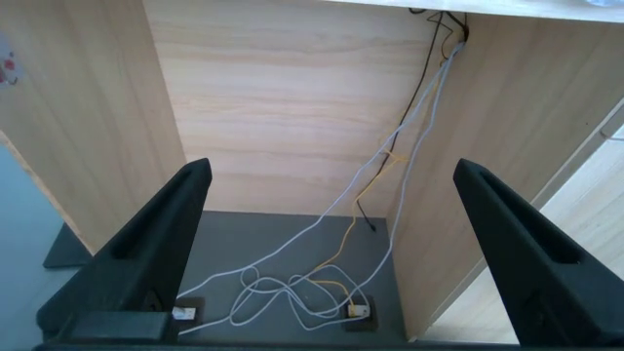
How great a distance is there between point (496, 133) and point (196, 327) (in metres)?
0.989

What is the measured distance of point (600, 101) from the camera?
439 millimetres

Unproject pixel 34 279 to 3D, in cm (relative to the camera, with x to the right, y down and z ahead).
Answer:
(-90.8, 28.6, 111.2)

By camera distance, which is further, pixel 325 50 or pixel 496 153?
pixel 325 50

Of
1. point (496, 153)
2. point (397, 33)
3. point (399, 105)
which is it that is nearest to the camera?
point (496, 153)

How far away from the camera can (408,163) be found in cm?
110.4

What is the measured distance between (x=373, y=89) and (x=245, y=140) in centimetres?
42.5

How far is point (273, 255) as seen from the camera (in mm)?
1202

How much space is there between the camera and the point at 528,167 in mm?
561

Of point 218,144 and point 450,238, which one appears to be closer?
point 450,238

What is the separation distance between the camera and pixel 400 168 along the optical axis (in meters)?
1.128

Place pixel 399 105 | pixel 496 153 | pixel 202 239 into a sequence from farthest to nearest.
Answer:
pixel 202 239
pixel 399 105
pixel 496 153

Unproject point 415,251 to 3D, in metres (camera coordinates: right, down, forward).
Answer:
(0.326, 0.185, 1.022)

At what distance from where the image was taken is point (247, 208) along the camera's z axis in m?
1.289

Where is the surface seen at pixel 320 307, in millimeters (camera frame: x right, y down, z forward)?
(35, 387, 1107)

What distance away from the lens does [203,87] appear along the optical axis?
908mm

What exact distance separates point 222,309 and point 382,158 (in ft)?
2.360

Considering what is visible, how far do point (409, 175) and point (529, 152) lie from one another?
531mm

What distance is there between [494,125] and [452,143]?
164 mm

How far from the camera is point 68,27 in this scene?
1.692ft

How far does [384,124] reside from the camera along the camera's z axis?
1000 millimetres

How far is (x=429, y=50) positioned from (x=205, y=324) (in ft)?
3.374

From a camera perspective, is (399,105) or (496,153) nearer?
(496,153)
